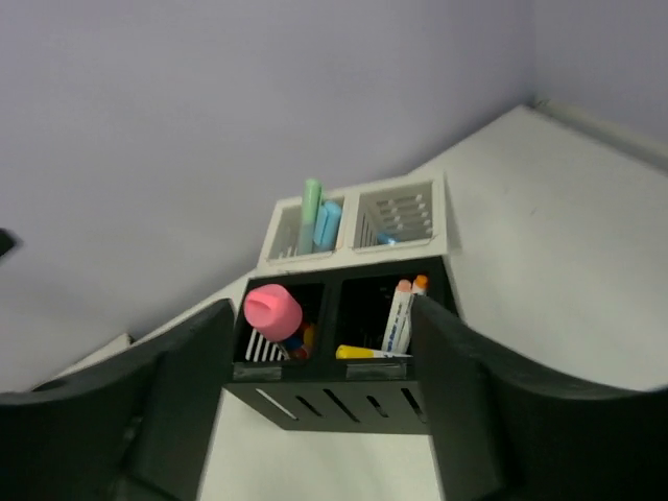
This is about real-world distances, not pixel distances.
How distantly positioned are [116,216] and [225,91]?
206mm

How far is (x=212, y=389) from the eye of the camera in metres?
0.120

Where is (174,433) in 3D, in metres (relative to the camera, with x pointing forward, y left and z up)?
(0.093, 0.037, -0.041)

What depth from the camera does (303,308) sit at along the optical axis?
39.5cm

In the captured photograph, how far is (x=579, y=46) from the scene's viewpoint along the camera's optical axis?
0.536m

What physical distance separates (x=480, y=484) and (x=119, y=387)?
0.224 ft

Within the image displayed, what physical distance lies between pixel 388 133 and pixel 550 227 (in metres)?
0.250

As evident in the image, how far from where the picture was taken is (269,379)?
0.324 metres

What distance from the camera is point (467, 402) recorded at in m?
0.081

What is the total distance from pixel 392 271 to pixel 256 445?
9.46 inches

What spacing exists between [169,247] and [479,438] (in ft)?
1.805

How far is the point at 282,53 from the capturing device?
0.472 m

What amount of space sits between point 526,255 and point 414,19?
31.8 cm

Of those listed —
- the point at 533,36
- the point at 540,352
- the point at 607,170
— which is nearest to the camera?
the point at 540,352

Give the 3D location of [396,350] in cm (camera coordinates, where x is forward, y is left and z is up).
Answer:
(32.5, -4.7, -7.6)

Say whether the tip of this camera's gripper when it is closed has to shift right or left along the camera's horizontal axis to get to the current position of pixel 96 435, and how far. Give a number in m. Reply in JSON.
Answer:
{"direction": "left", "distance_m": 0.032}

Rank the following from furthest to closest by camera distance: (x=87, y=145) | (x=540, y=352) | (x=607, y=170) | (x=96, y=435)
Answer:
(x=607, y=170)
(x=87, y=145)
(x=540, y=352)
(x=96, y=435)

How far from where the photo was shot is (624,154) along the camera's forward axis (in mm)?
506

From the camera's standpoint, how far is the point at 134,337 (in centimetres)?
62.5

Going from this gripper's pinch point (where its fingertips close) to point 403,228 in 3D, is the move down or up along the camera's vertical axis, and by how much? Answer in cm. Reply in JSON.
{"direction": "up", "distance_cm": 4.7}

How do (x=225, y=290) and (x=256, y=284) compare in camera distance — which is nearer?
(x=256, y=284)

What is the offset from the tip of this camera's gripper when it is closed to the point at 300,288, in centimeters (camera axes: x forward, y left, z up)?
(23.0, 2.8, -1.3)

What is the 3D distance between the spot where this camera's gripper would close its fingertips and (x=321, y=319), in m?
0.195

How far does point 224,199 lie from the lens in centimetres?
55.0

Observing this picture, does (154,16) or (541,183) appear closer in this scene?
(154,16)

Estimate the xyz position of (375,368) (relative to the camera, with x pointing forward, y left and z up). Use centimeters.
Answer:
(29.5, -2.8, -8.3)
